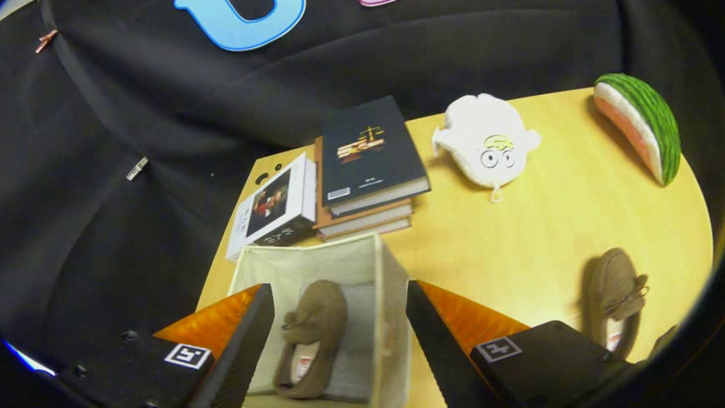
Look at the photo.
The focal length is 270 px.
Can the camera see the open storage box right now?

Yes.

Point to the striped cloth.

Striped cloth not found.

